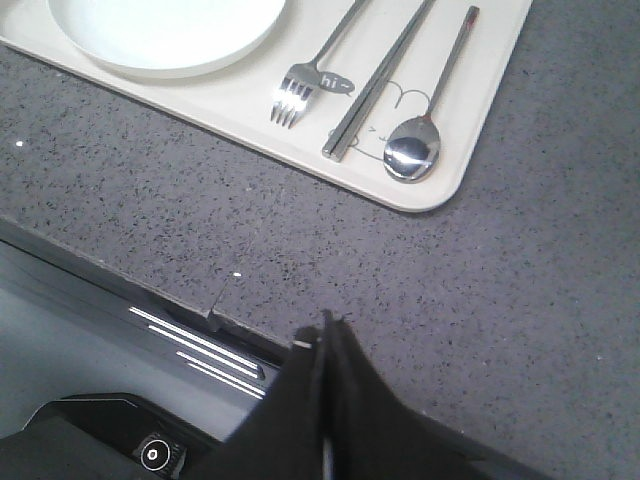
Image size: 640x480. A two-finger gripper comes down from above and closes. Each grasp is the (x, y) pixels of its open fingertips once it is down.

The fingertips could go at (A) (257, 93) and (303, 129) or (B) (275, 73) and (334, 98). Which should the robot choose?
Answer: B

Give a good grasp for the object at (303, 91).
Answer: [[283, 68], [331, 99]]

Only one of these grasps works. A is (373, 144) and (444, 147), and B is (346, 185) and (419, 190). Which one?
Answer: A

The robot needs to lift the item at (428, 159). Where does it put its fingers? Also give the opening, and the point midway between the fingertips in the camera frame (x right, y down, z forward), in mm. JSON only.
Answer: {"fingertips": [[369, 141], [450, 145]], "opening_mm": 57, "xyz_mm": [66, -60, 347]}

